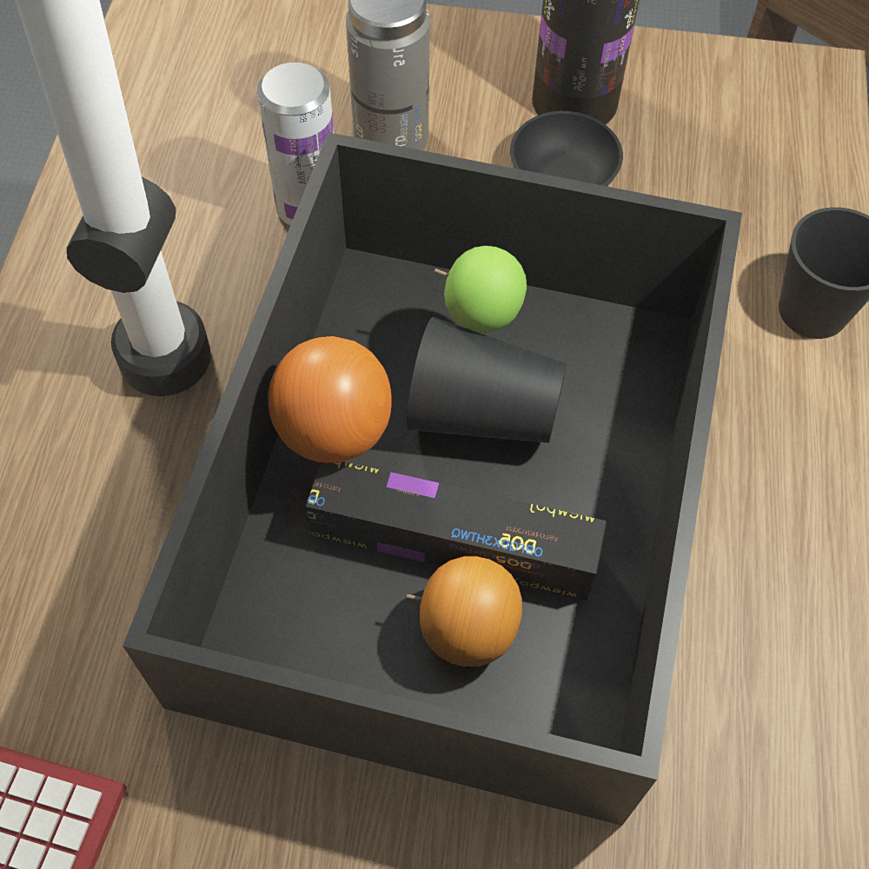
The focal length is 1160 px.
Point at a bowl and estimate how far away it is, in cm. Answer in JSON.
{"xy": [567, 148], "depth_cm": 98.6}
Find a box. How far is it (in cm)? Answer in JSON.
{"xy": [454, 526], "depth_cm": 76.0}
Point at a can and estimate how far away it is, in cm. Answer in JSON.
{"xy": [294, 129], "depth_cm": 84.3}
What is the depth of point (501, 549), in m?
0.75
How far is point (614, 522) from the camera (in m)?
0.81
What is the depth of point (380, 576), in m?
0.79
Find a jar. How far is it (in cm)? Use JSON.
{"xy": [389, 70], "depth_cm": 88.6}
